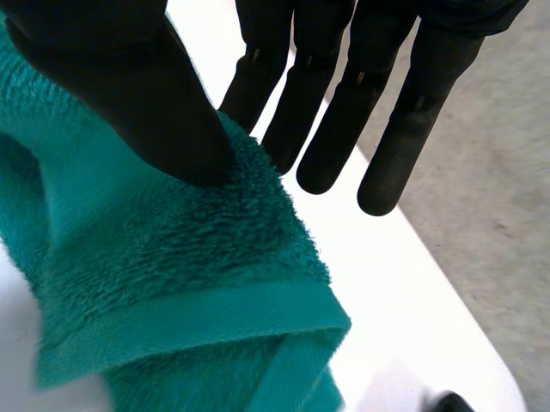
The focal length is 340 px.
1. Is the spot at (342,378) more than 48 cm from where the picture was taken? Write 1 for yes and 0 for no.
0
